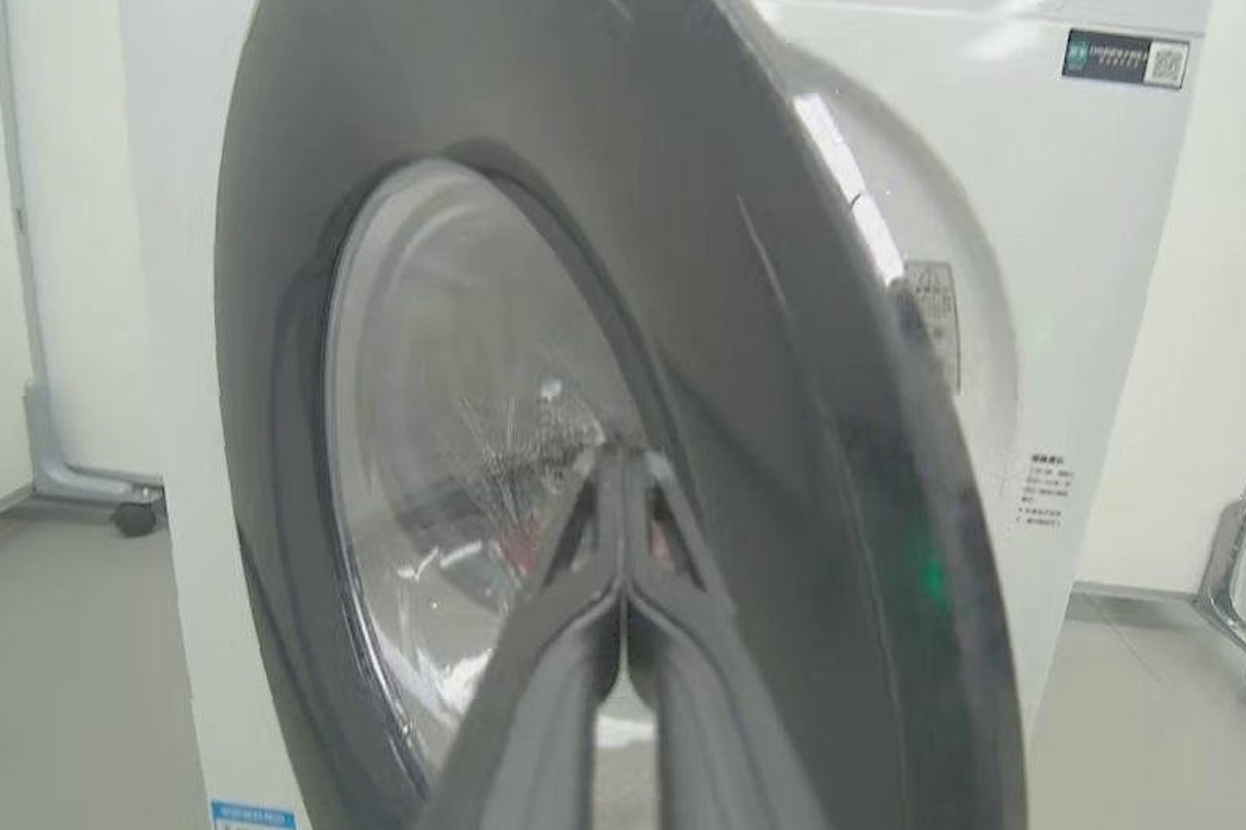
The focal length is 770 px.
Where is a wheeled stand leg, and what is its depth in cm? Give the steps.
Location: (62, 482)
Endpoints: (26, 427), (147, 534)
Apparent span = sqrt((147 - 26)^2 + (534 - 427)^2) = 162 px
Actual span ≈ 23.5 cm
Distance = focal length * actual span / apparent span = 770 * 23.5 / 162 = 111.7 cm
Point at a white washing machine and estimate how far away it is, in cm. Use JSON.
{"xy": [988, 56], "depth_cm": 39.2}
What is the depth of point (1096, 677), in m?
1.027
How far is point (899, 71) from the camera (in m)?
0.396
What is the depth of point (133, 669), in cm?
87.5
